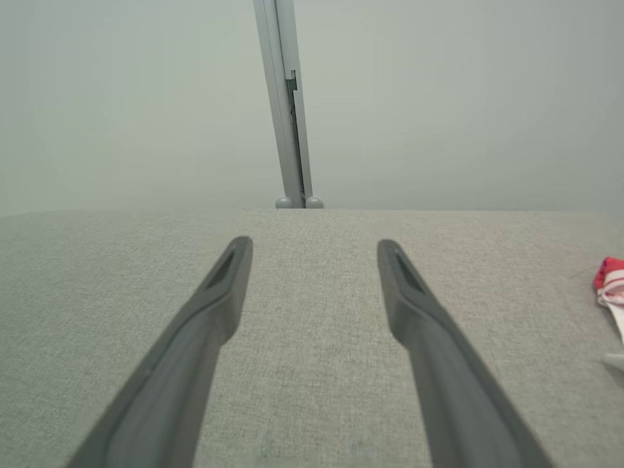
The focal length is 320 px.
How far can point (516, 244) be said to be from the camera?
0.999 feet

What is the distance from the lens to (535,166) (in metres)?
0.570

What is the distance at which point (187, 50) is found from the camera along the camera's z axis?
592 millimetres

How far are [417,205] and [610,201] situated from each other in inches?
13.89

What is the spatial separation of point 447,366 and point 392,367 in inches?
5.79

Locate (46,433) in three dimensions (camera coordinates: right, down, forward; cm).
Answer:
(-16.0, 12.1, 18.6)

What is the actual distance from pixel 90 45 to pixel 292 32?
41.7 centimetres

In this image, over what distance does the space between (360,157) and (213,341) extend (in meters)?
0.606

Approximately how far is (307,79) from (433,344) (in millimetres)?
600

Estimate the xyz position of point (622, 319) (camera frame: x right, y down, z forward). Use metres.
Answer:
(0.211, 0.058, 0.203)

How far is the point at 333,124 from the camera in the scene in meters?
0.617

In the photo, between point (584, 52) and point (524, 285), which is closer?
point (524, 285)

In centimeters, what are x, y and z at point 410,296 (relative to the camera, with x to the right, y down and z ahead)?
(2.6, 1.6, 8.2)

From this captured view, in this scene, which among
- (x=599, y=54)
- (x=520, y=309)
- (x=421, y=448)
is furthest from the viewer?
(x=599, y=54)

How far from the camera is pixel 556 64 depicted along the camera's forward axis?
48.0cm

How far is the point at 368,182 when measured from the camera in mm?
665

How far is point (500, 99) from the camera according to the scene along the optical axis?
52.6 cm

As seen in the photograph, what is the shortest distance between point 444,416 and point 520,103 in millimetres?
623

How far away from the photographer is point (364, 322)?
0.763 ft

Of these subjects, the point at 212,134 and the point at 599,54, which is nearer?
the point at 599,54

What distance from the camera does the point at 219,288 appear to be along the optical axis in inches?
3.29

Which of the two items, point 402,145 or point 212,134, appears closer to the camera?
point 402,145

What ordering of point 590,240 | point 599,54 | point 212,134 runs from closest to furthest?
point 590,240
point 599,54
point 212,134
